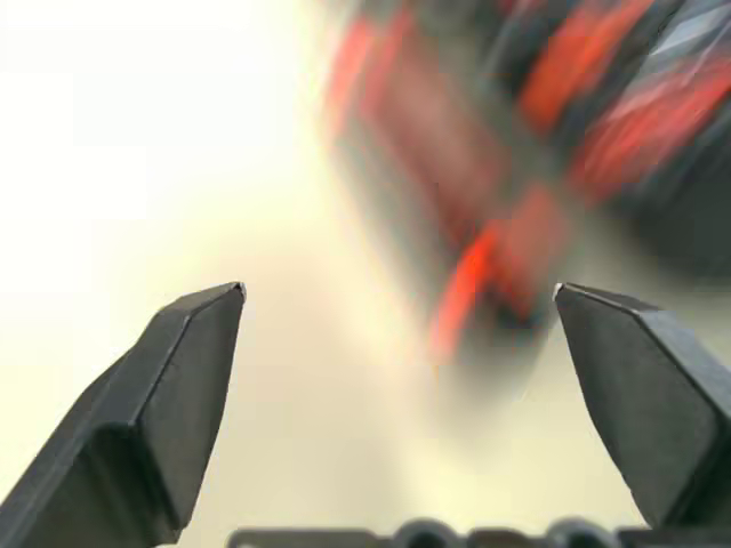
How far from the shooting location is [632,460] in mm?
75

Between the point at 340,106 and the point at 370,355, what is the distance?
4.25 inches

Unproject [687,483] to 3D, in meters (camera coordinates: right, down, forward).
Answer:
(0.046, 0.029, 0.063)

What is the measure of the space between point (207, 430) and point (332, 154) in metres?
0.131

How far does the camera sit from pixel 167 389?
65mm

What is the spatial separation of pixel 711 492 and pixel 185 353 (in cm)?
7.8

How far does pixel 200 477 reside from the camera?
0.076m

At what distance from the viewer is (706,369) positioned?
0.064 metres

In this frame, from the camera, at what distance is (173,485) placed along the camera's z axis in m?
0.066

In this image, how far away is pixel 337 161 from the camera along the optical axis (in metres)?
0.182

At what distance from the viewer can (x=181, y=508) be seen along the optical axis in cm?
6.9

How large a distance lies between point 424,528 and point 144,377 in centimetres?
4.3

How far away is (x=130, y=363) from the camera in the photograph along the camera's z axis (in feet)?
0.214

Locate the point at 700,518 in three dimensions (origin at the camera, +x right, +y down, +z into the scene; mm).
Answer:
(47, 34, 62)

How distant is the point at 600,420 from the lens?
0.278 feet

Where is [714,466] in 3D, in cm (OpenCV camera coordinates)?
(4.7, 2.5, 5.9)

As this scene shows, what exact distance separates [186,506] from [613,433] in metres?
0.074
